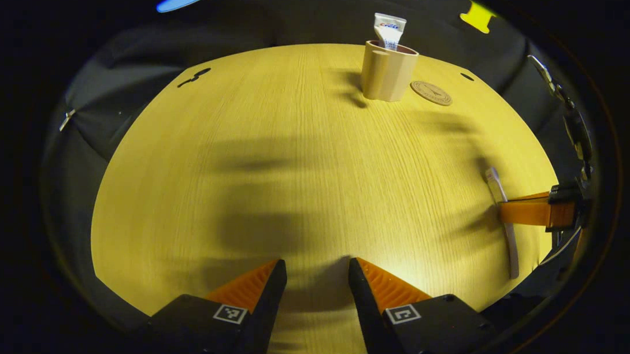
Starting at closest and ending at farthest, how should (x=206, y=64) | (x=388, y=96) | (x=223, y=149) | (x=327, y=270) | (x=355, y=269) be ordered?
(x=355, y=269) → (x=327, y=270) → (x=223, y=149) → (x=388, y=96) → (x=206, y=64)

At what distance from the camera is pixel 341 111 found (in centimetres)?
24.0

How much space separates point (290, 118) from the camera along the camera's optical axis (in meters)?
0.234

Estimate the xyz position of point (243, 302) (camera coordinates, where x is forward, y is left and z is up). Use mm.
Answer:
(72, 40, -77)

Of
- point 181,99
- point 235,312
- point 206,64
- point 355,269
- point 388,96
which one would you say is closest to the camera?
point 235,312

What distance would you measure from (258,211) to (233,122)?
15.6 cm

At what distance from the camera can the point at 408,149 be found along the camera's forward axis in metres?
0.203

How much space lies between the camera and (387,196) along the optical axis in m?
0.173

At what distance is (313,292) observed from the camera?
0.127 meters

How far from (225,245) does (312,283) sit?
8.9cm

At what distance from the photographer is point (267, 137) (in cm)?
21.5

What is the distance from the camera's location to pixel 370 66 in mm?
186

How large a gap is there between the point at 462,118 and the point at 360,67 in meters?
0.237

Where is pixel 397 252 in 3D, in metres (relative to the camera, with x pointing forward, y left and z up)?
(0.143, -0.075, -0.077)

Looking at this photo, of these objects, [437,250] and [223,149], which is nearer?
[437,250]

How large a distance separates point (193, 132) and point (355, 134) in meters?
0.233

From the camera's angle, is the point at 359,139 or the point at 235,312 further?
the point at 359,139

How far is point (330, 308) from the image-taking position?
0.388 feet

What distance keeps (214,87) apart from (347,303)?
449 mm

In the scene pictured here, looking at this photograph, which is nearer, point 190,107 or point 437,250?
point 437,250

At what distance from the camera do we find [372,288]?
0.296 ft

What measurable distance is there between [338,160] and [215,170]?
141 millimetres

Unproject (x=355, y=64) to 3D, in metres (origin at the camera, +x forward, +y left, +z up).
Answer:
(0.334, -0.088, 0.287)
